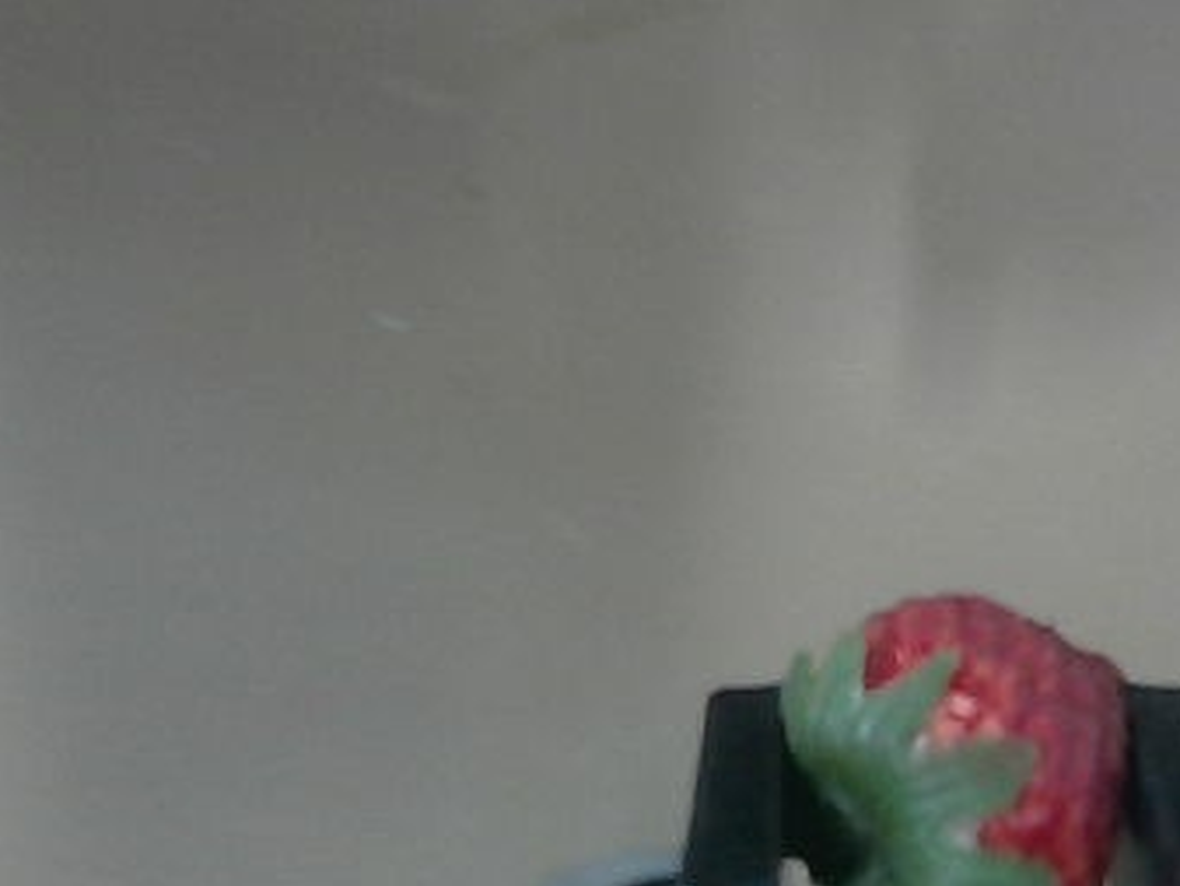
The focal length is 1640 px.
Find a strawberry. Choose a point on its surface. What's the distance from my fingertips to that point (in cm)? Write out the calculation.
Where the fingertips would meet: pixel (953, 781), depth ≈ 15.9 cm
Strawberry: pixel (961, 737), depth ≈ 13.3 cm
Ahead = object depth − fingertip depth = 13.3 − 15.9 = -2.6 cm
Right of the fingertips ≈ -0.1 cm
Down from the fingertips ≈ -1.0 cm
Straight-line distance = √(ahead² + right² + down²) = √((-2.6)² + (-0.1)² + (-1.0)²) = 2.8 cm
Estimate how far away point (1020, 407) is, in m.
0.199
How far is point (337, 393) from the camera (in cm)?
19.6
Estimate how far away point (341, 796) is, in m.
0.241
